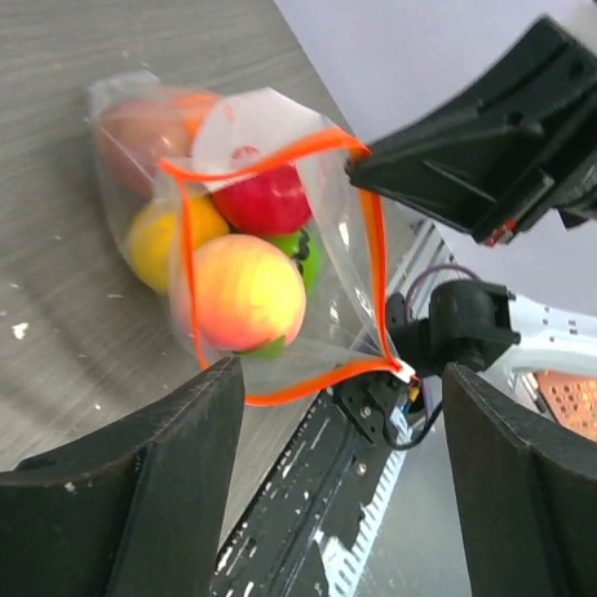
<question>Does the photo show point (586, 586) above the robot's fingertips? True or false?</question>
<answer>False.</answer>
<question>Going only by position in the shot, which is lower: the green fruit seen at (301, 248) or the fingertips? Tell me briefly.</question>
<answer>In the shot, the fingertips appear lower than the green fruit seen at (301, 248).</answer>
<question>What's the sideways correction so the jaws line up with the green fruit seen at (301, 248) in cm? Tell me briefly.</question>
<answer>3.4 cm to the left, roughly.</answer>
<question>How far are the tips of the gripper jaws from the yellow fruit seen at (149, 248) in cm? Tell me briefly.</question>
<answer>About 22.0 cm.</answer>
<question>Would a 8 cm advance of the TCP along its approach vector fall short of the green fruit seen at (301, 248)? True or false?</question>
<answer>true</answer>
